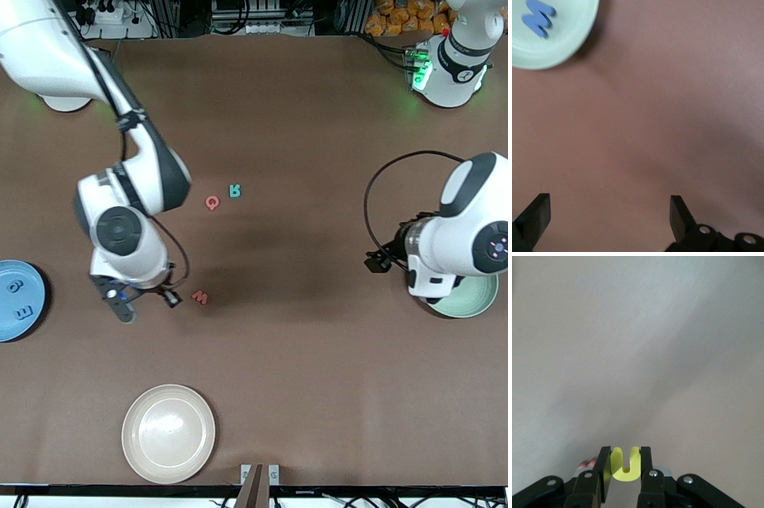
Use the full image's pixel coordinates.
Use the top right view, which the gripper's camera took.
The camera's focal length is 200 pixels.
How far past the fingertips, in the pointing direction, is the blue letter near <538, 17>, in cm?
10 centimeters
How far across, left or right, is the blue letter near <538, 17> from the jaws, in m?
Left by 0.09 meters
